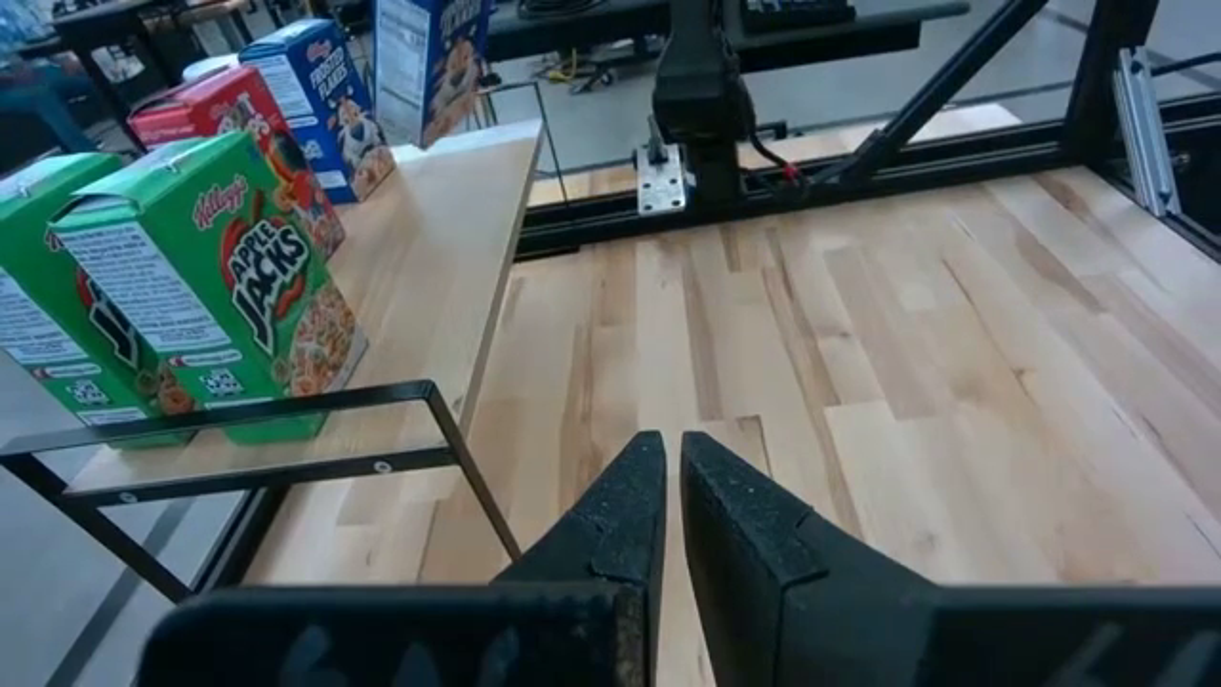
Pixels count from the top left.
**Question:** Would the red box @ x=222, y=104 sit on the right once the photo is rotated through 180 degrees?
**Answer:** yes

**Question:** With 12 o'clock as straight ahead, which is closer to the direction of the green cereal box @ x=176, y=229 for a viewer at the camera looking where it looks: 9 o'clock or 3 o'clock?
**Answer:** 9 o'clock

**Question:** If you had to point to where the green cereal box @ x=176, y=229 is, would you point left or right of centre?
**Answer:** left

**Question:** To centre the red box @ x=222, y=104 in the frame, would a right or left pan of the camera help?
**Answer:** left

